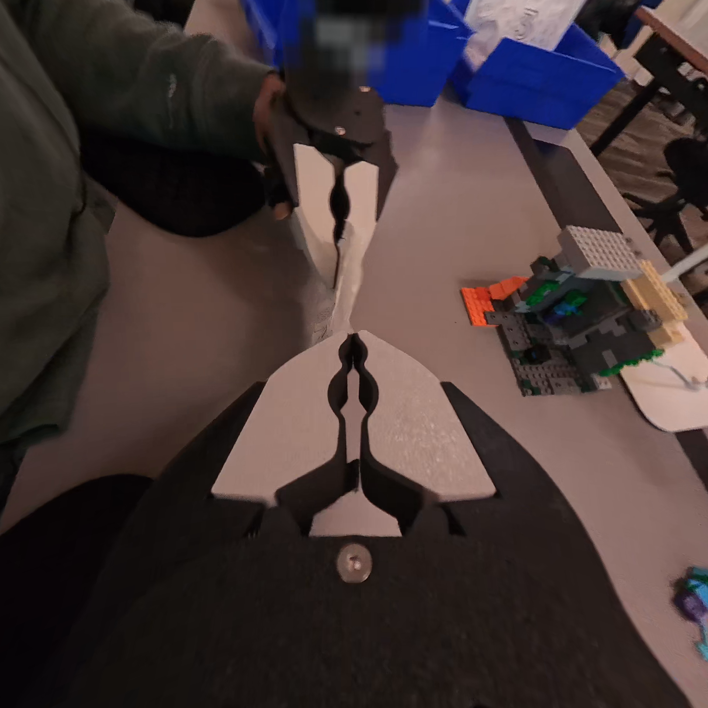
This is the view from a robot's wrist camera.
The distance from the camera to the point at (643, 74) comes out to 360.1 cm.
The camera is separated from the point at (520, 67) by 50.0 cm.
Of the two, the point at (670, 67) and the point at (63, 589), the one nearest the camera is the point at (63, 589).
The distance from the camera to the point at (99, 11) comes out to 23.1 cm.
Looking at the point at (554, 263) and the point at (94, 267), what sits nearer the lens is the point at (94, 267).
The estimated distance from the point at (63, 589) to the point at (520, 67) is 81.4 cm.
